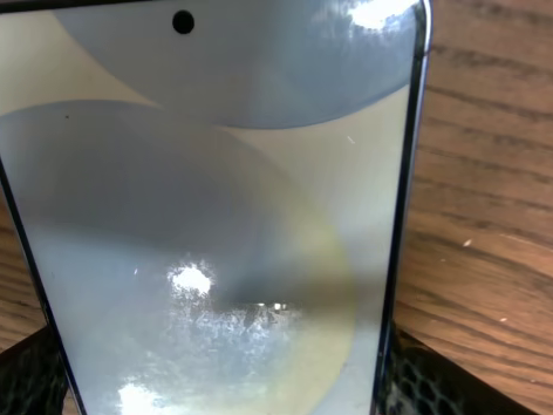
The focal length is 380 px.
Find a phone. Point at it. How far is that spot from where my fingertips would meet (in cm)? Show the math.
Where the fingertips would meet: at (224, 346), depth: about 9.5 cm
Phone: at (199, 122), depth: about 6.5 cm
Forward = object depth - fingertip depth = 6.5 - 9.5 = -3.0 cm
Right of the fingertips: about -0.4 cm
Down from the fingertips: about -4.9 cm
Straight-line distance = sqrt(forward^2 + right^2 + down^2) = sqrt((-3.0)^2 + (-0.4)^2 + (-4.9)^2) = 5.8 cm
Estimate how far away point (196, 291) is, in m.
0.079
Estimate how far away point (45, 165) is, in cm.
6.9
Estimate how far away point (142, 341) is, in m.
0.084
